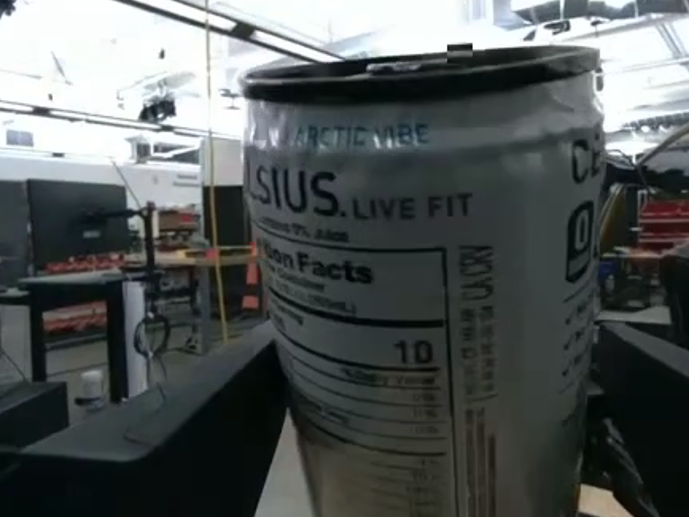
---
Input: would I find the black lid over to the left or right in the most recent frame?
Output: right
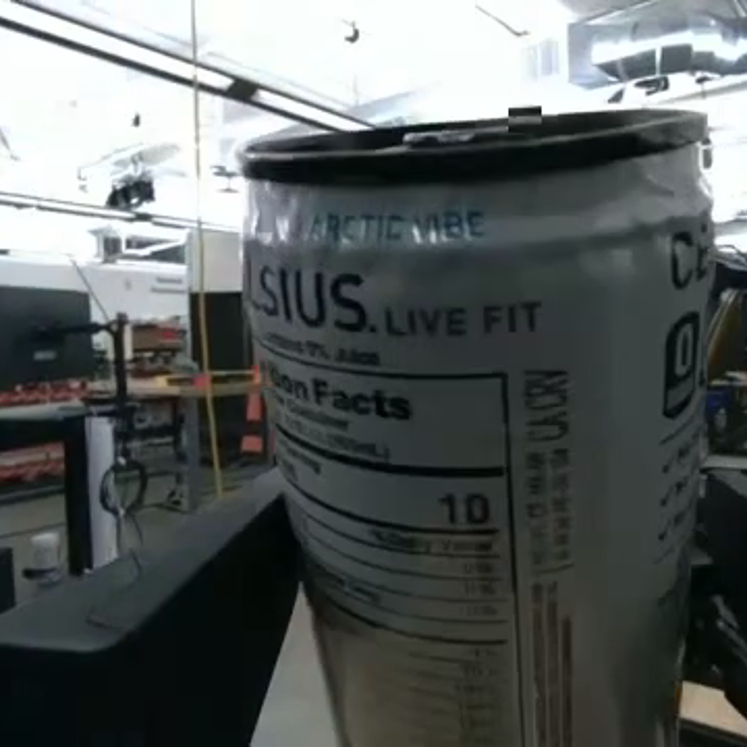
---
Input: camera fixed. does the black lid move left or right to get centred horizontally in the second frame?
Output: left
